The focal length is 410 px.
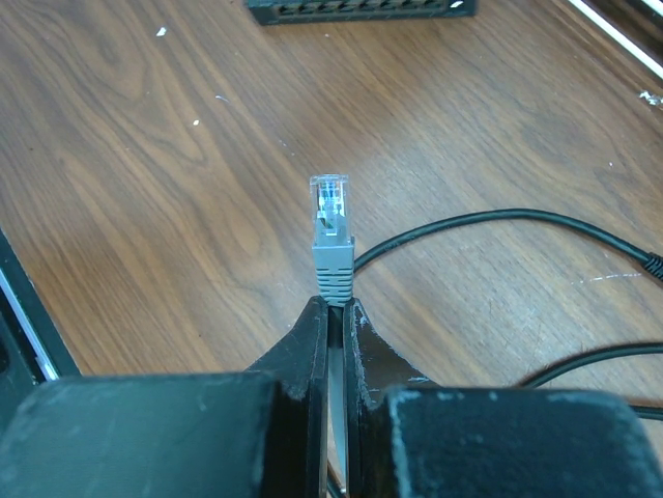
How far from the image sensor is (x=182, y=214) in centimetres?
30.8

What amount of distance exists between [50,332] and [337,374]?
1.035ft

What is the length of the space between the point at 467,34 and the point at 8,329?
422mm

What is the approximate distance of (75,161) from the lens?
0.338 meters

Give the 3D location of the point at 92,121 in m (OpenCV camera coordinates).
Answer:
(-0.206, -0.111, 0.337)

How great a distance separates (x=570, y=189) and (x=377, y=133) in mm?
126

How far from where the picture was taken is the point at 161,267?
1.010 ft

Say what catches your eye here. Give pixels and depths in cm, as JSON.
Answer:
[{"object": "plug", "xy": [332, 222], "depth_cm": 12.3}]

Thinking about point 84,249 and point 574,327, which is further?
point 84,249

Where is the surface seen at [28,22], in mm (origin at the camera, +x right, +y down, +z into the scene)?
(-281, -210, 365)

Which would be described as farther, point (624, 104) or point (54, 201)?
point (54, 201)

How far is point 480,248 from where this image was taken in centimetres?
25.4

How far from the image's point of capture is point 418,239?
0.866 ft

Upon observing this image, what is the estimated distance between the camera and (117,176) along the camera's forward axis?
32.5cm

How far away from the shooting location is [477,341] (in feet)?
0.819

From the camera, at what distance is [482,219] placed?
253 millimetres

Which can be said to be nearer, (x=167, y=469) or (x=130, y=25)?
(x=167, y=469)

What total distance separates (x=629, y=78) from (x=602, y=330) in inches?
5.97
